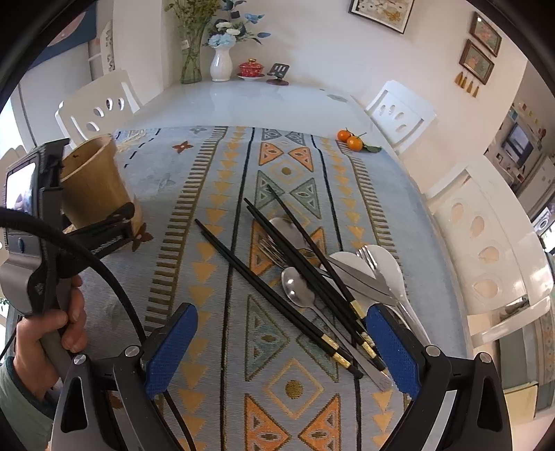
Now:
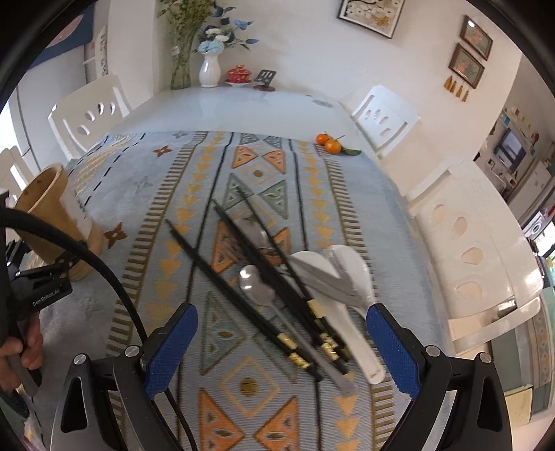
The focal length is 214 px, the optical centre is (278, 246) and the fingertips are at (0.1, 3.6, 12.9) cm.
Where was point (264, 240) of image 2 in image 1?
[301, 241]
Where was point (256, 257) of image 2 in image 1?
[296, 259]
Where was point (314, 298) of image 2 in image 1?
[354, 298]
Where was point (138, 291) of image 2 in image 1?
[172, 297]
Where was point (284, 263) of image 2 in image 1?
[323, 264]
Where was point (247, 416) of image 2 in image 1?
[292, 417]
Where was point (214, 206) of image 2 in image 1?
[246, 205]
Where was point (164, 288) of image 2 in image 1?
[201, 293]
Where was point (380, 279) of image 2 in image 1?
[409, 278]
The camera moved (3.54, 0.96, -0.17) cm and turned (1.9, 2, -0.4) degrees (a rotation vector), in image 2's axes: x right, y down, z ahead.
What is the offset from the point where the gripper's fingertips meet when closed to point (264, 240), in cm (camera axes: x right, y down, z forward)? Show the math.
In image 1: (301, 241)
Lens distortion: small
Corrected for the turn = (301, 241) rotated by (-1.9, -2, 0.4) degrees = (293, 248)
Disparity in x = 293 − 264 = 29 px
Pixels from centre = 293 − 278 = 15 px
Depth = (focal length × move right − pixels from centre × move ahead) / disparity = (214 × 3.54 − 15 × (-0.17)) / 29 = (757.56 − (-2.55)) / 29 = 760.11 / 29 = 26.2 cm
Right of the camera = (x − centre x) × depth / focal length = (264 − 278) × 26.2 / 214 = -1.7 cm
Down from the camera = (y − centre y) × depth / focal length = (240 − 246) × 26.2 / 214 = -0.7 cm
From the fingertips = (right, down, depth) − fingertips = (-1.7, -0.7, 26.2) − (0.1, 3.6, 12.9) = (-1.8, -4.3, 13.3) cm
If I closed now, would that point be between the fingertips? no
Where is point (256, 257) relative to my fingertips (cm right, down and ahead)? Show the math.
In image 1: (296, 259)
Lens distortion: small
Corrected for the turn = (296, 259) rotated by (-1.9, -2, 0.4) degrees = (288, 266)
Disparity in x = 288 − 256 = 32 px
Pixels from centre = 288 − 278 = 10 px
Depth = (focal length × move right − pixels from centre × move ahead) / disparity = (214 × 3.54 − 10 × (-0.17)) / 32 = (757.56 − (-1.7)) / 32 = 759.26 / 32 = 23.7 cm
Right of the camera = (x − centre x) × depth / focal length = (256 − 278) × 23.7 / 214 = -2.4 cm
Down from the camera = (y − centre y) × depth / focal length = (257 − 246) × 23.7 / 214 = 1.2 cm
From the fingertips = (right, down, depth) − fingertips = (-2.4, 1.2, 23.7) − (0.1, 3.6, 12.9) = (-2.5, -2.4, 10.8) cm
If I closed now, would that point be between the fingertips? no
